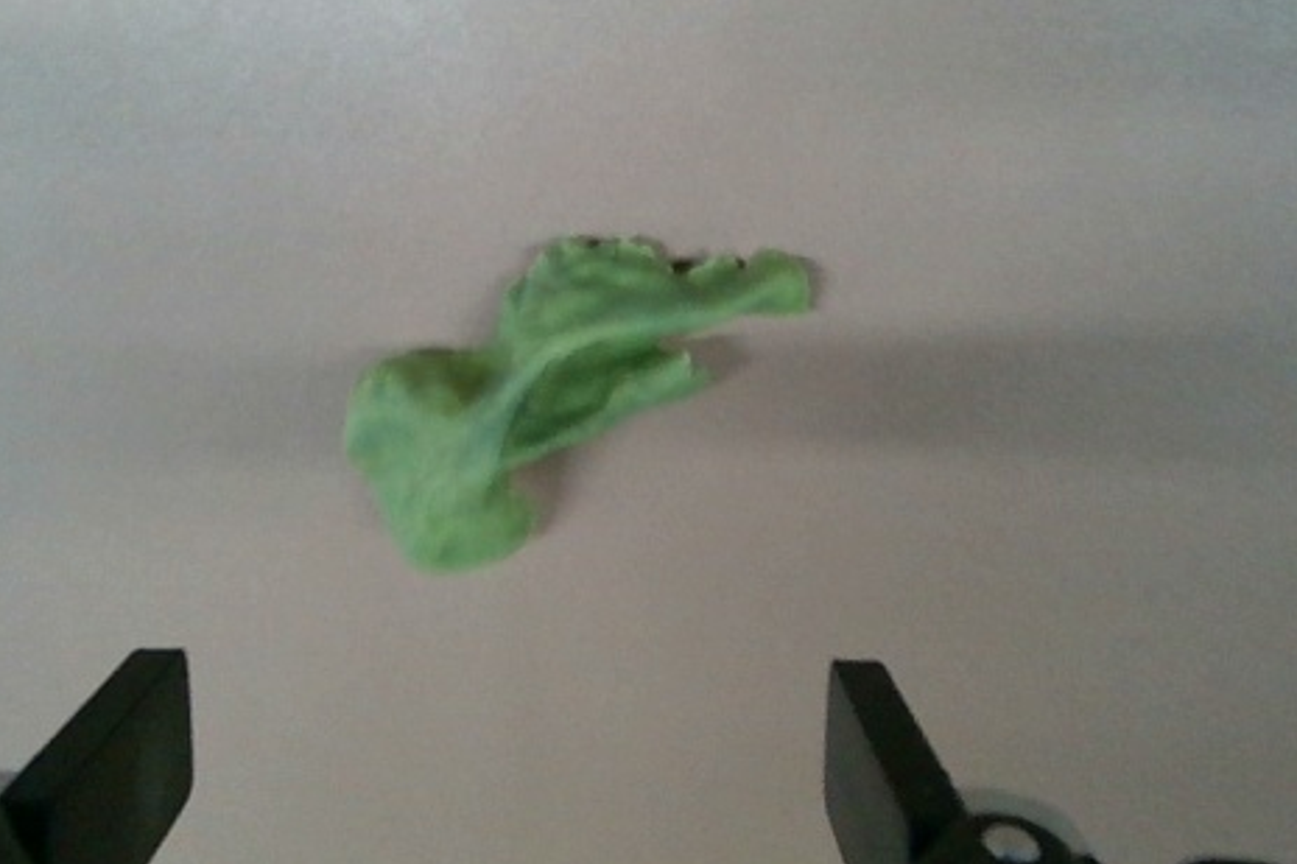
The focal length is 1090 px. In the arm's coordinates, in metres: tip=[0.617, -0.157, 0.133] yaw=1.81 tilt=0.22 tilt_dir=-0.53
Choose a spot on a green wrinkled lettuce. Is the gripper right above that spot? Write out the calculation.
Green wrinkled lettuce: at (557, 390)
Going straight down, the gripper lands at: (608, 435)
Gap right in the picture ≈ -0.012 m
Gap up in the picture ≈ 0.012 m
Picture right, in the arm's axes = (cos(yaw), sin(yaw)) = (cos(1.81), sin(1.81)) = (-0.237, 0.972)
Picture up, in the arm's axes = (-sin(yaw), cos(yaw)) = (-0.972, -0.237)
Move = gap right * picture right + gap up * picture up = -0.012 * (-0.237, 0.972) + 0.012 * (-0.972, -0.237) = (-0.009, -0.015) m
Target = tip + move = (0.617, -0.157) + (-0.009, -0.015) = (0.608, -0.172) m
Distance to move = sqrt((-0.009)^2 + (-0.015)^2) = 0.017 m
Lined up (within 0.02 m)? 0.017 < 0.02, so yes
